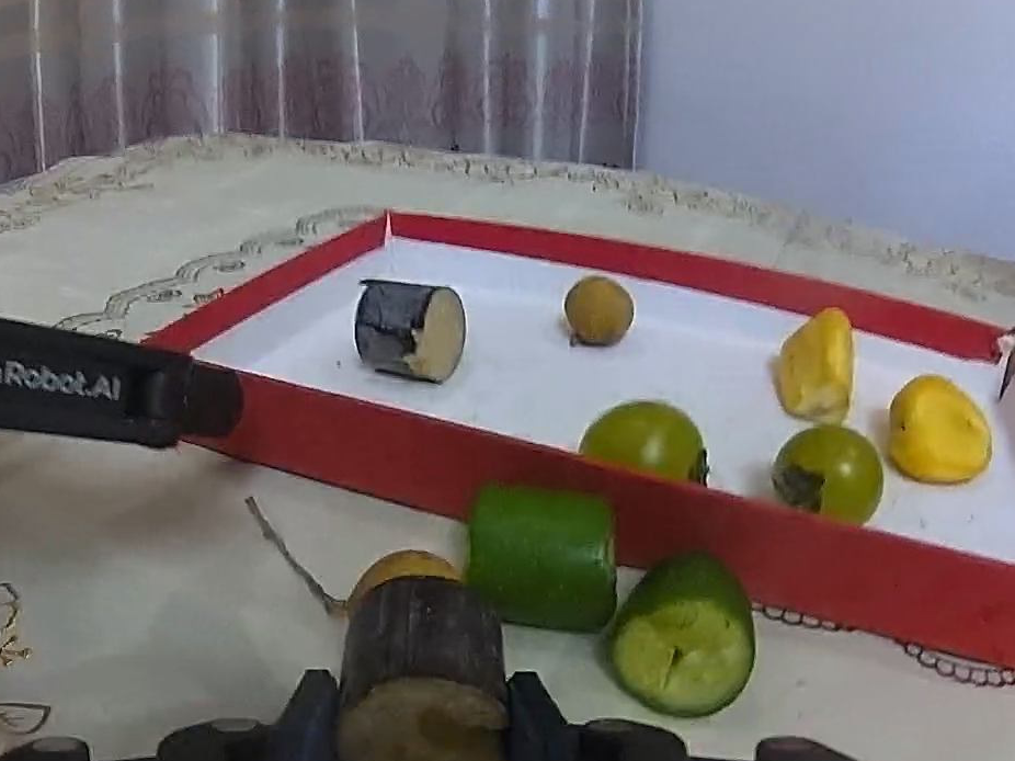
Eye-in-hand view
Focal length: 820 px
### Counting pixel columns from the left edge, does the yellow pepper-like fruit @ (941,441) sit in a lower-numbered column than the dark-skinned cane chunk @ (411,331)?
No.

### If a cloth is pulled across the picture starting from the right edge, which gets covered first: the round brownish-yellow fruit @ (600,311) or the dark-skinned cane chunk?
The round brownish-yellow fruit.

### Which direction, as seen by the camera, would carry the round brownish-yellow fruit @ (600,311) away from the yellow pepper-like fruit @ (941,441) rather than toward it: right or left?
Left.

